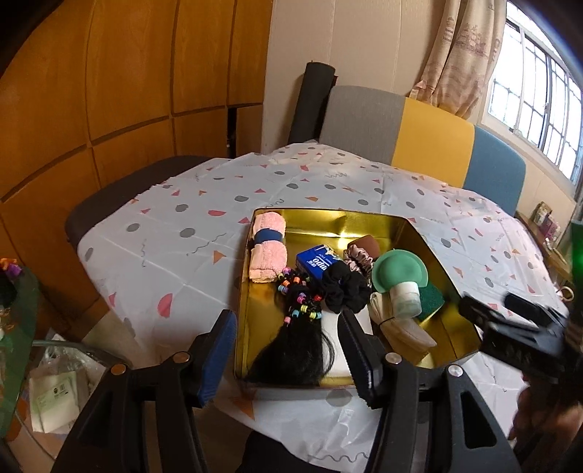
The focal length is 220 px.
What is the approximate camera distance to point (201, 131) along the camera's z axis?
0.912m

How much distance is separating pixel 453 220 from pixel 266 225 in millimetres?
584

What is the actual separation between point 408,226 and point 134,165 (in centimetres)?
89.2

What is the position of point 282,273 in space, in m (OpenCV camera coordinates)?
(-0.005, 0.025, 0.282)

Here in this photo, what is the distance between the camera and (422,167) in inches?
33.43

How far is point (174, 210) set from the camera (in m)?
0.431

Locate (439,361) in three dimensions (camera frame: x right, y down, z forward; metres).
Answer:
(0.195, 0.137, 0.211)

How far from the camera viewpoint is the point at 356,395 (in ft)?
0.610

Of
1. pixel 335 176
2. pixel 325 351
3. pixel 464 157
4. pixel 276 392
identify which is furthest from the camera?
pixel 464 157

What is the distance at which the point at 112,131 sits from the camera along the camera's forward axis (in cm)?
50.3

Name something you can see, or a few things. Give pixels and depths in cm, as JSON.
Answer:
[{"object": "black scrunchie", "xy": [343, 287], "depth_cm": 22.8}, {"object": "gold tray", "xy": [328, 215], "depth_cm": 36.9}, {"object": "blue tissue pack", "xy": [316, 260], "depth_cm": 29.5}, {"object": "beaded black hairpiece", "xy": [297, 328], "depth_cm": 21.6}, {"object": "green-capped soft bottle", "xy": [399, 273], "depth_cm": 24.1}, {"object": "pink rolled towel", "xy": [268, 251], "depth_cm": 28.8}]

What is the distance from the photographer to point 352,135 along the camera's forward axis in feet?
3.079

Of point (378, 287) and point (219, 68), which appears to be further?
point (219, 68)

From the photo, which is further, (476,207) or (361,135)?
(361,135)

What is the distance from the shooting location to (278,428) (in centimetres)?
16.8

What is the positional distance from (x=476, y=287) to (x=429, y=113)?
0.875 m

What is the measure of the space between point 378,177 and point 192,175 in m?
0.565

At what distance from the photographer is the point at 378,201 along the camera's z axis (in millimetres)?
519
